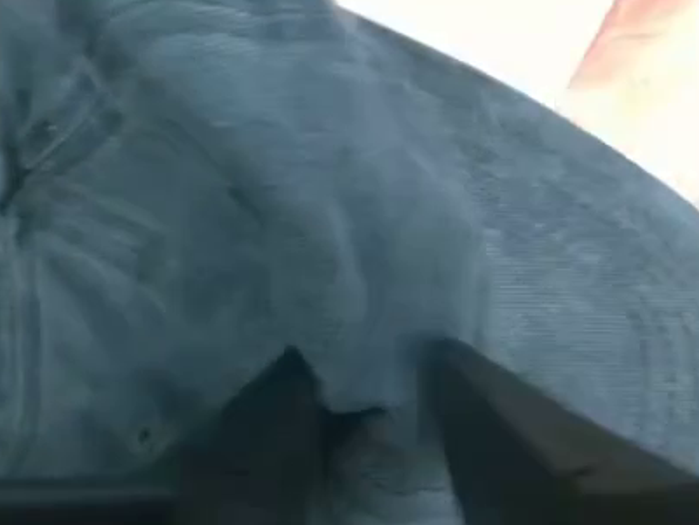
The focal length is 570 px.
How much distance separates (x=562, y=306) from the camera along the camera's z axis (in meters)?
0.129

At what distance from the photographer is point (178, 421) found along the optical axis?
0.387 feet

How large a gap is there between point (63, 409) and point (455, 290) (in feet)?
0.288

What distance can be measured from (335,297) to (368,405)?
2.1 cm

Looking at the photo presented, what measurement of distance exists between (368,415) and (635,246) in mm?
75

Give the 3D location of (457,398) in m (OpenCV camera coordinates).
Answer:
(0.017, 0.021, 0.090)

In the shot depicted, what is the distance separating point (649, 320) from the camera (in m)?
0.133

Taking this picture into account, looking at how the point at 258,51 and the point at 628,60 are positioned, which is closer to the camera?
the point at 258,51

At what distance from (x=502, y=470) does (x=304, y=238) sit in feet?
0.180

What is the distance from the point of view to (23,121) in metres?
0.115

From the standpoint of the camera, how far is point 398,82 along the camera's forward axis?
0.430ft

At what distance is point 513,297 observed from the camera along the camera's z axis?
0.127 meters

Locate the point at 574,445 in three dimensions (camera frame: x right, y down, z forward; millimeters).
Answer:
(26, 21, 67)

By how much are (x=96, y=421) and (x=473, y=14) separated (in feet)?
0.421

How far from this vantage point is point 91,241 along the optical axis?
117 millimetres

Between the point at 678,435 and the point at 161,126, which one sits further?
the point at 678,435

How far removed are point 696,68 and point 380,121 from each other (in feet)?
0.278

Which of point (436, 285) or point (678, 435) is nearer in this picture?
point (436, 285)

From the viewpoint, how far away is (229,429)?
6.8 cm

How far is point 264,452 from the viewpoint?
6.4 centimetres

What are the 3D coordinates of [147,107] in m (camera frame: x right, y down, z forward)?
(-0.041, -0.031, 0.112)
